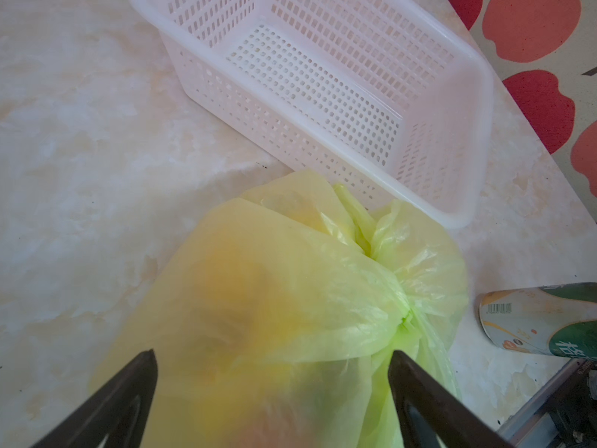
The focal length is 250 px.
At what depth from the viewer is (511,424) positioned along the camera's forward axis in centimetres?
31.6

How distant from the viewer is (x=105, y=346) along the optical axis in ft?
0.619

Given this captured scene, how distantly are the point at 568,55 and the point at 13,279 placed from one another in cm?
90.7

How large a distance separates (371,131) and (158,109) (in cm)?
28.9

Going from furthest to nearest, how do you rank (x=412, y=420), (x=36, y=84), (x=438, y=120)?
(x=438, y=120) → (x=36, y=84) → (x=412, y=420)

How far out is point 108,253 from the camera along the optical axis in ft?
0.686

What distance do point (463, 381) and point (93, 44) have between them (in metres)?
0.557

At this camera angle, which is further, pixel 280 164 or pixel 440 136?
pixel 440 136

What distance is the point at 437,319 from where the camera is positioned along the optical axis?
0.153 m

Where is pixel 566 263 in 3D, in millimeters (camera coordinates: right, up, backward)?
(426, -59, -454)

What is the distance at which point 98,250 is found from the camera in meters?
0.206

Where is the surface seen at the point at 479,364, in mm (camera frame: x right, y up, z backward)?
(210, -155, -324)

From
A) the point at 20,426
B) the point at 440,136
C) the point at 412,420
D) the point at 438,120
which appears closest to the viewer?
the point at 412,420

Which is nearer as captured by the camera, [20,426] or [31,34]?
[20,426]

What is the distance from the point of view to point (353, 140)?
14.21 inches

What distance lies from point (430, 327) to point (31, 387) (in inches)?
10.78

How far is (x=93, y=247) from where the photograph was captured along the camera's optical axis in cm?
20.6

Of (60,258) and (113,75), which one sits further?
(113,75)

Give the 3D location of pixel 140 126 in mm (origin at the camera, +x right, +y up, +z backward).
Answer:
(-173, 100, -254)

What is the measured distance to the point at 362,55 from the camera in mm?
372

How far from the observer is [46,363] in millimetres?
172

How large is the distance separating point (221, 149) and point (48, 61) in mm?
201

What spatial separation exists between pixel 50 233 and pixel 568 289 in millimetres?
491
